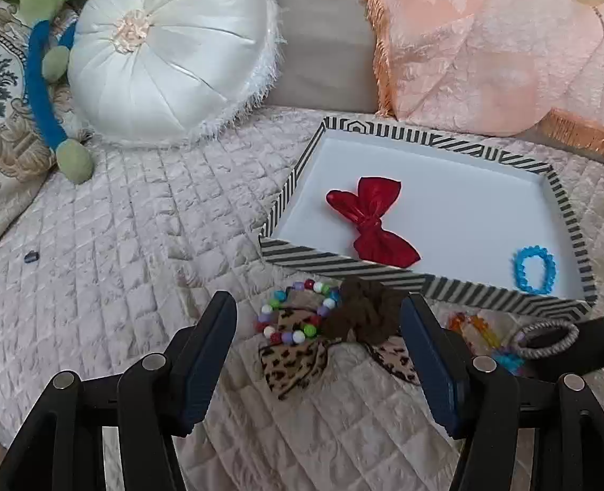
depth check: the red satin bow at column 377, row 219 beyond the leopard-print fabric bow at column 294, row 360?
yes
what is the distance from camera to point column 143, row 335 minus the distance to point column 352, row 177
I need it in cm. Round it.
Around -13 centimetres, I think.
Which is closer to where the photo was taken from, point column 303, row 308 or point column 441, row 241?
Point column 303, row 308 is nearer the lens.
